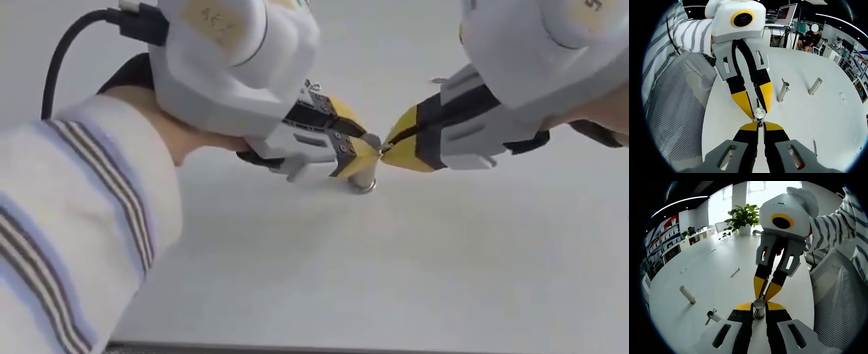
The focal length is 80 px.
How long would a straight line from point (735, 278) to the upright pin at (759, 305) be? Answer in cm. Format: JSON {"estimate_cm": 15.5}
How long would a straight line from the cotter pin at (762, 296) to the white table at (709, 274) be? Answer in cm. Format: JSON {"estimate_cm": 23.6}
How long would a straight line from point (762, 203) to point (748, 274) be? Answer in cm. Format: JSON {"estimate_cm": 260.4}
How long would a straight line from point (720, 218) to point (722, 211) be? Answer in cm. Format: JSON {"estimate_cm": 40.3}
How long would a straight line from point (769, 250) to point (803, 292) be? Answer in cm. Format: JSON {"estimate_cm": 18.2}
